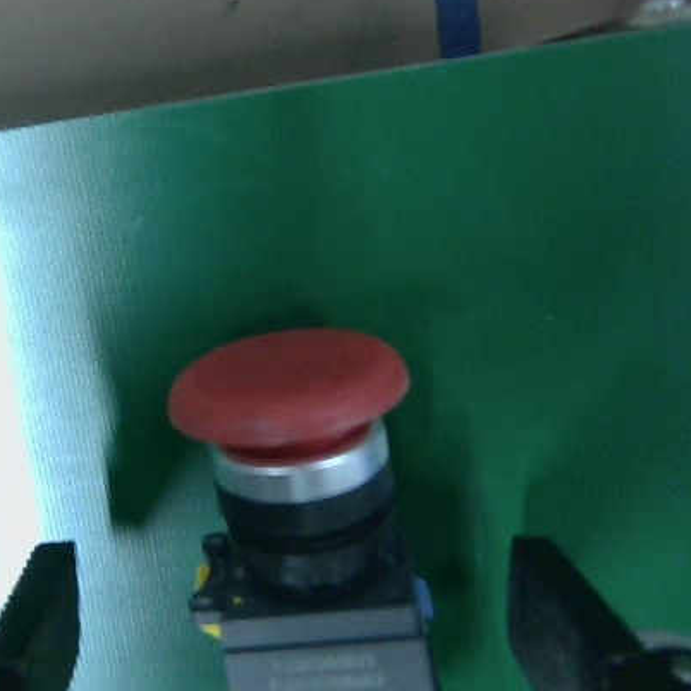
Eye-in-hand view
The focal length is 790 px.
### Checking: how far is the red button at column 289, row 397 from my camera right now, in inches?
Roughly 4.9 inches from the viewpoint.

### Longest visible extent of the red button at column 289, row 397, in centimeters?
4.0 centimeters or so.

